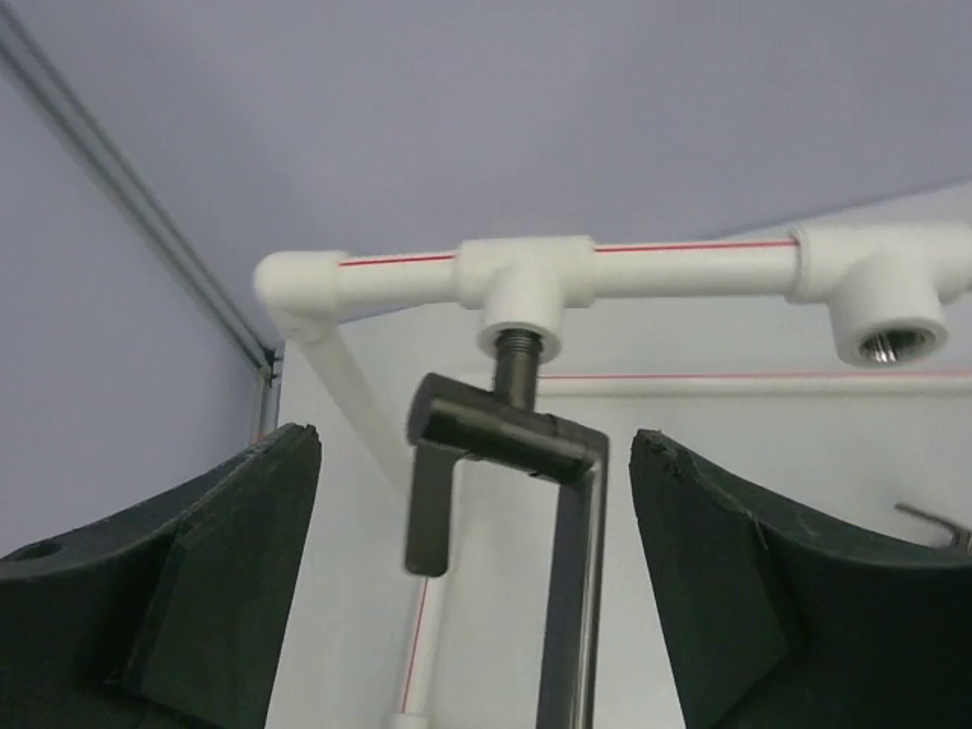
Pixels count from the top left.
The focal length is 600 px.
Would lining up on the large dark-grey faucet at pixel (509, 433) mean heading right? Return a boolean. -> true
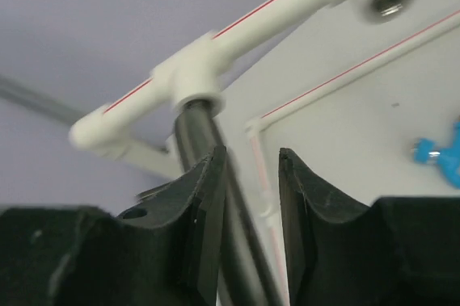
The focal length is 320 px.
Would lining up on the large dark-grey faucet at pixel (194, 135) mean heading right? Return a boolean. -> false
